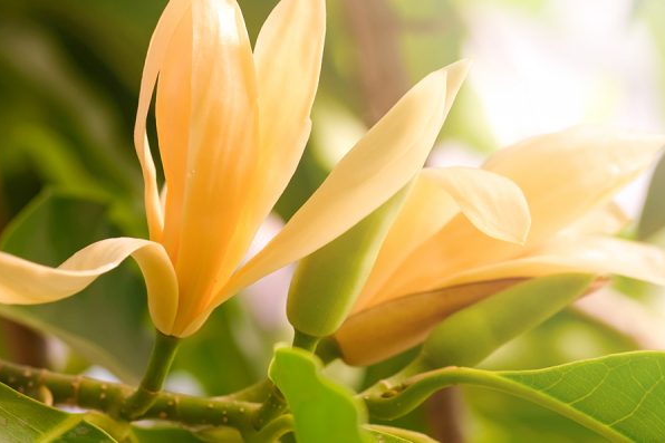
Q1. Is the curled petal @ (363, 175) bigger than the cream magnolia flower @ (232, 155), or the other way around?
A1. cream magnolia flower

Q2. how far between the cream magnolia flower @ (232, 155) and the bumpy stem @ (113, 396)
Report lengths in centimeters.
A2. 3.3

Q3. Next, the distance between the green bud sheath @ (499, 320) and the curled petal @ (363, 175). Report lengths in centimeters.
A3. 3.0

